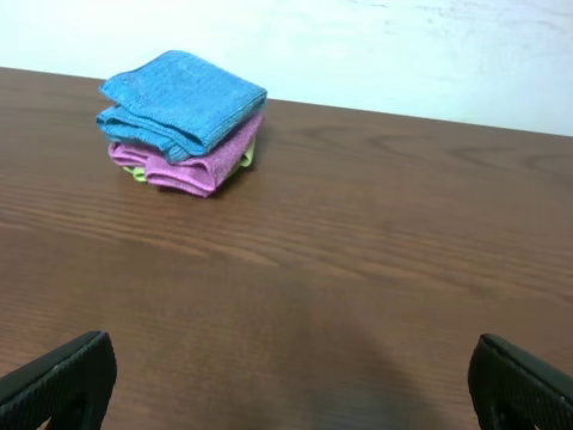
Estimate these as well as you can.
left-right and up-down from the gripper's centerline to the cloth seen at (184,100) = Left 4.0 inches, up 0.3 inches
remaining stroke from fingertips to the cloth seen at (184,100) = 12.5 inches
